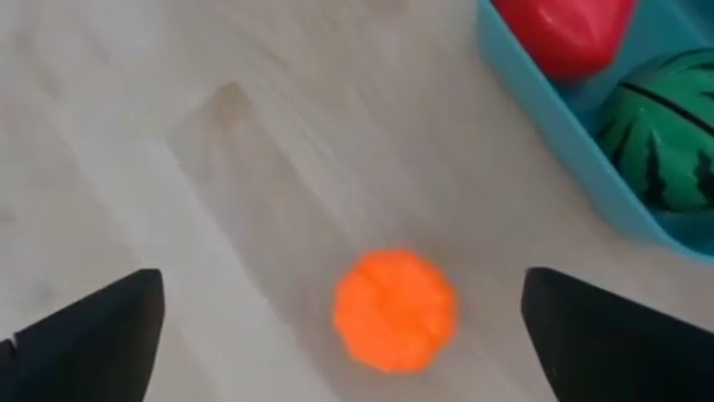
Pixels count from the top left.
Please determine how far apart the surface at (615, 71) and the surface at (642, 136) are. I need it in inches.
About 2.5 in.
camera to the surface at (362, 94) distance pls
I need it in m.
About 0.276 m.
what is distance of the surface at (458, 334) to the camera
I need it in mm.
About 260 mm.
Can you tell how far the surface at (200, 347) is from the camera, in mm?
About 266 mm.
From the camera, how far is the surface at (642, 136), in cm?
About 21.6 cm.
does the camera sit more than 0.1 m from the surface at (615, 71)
Yes.
